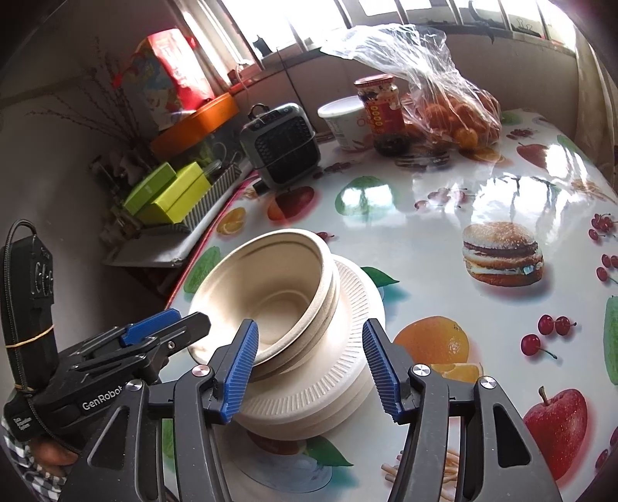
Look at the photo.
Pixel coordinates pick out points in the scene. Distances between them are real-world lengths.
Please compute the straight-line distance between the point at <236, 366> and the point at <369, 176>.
The direct distance between the point at <236, 366> and the point at <369, 176> works out to 0.328 m.
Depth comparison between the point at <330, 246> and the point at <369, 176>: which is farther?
Between the point at <330, 246> and the point at <369, 176>, the greater distance from the camera belongs to the point at <369, 176>.
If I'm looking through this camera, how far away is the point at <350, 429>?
The z-distance from the camera to the point at <350, 429> is 0.147 m.
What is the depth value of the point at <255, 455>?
From the lens, the point at <255, 455> is about 0.155 m away.
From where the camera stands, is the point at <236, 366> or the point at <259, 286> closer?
Measured from the camera, the closer of the point at <236, 366> and the point at <259, 286> is the point at <236, 366>.
